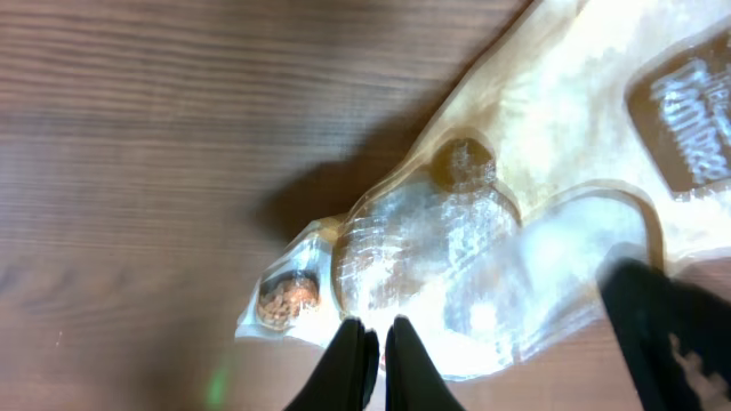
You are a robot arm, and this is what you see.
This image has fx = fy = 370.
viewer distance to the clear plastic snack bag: 130mm
